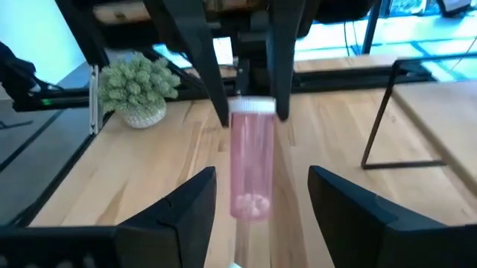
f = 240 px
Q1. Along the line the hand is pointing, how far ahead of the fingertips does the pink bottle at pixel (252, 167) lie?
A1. 20 mm

